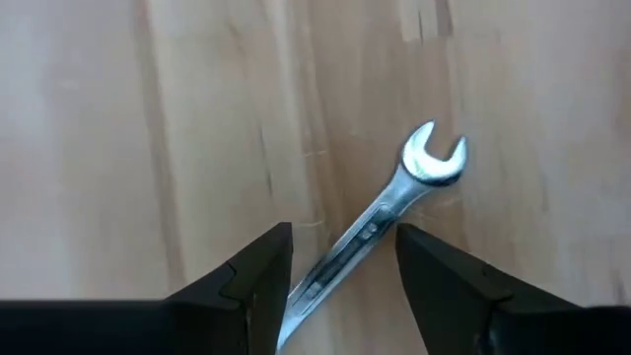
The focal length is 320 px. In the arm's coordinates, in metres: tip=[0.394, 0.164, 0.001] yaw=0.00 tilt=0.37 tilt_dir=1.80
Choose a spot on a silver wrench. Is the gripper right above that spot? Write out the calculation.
Silver wrench: at (389, 212)
Where the gripper would land: (347, 232)
Offset right in the picture ≈ 0.015 m
Offset up in the picture ≈ 0.007 m
Picture right, in the arm's axes = (cos(yaw), sin(yaw)) = (cos(0.00), sin(0.00)) = (1.000, 0.000)
Picture up, in the arm's axes = (-sin(yaw), cos(yaw)) = (0.000, 1.000)
Move = offset right × picture right + offset up × picture up = 0.015 × (1.000, 0.000) + 0.007 × (0.000, 1.000) = (0.015, 0.007) m
New position = tip + move = (0.394, 0.164) + (0.015, 0.007) = (0.409, 0.171) m
Distance to move = √(0.015² + 0.007²) = 0.017 m
Lined up (within 0.02 m)? 0.017 < 0.02, so yes
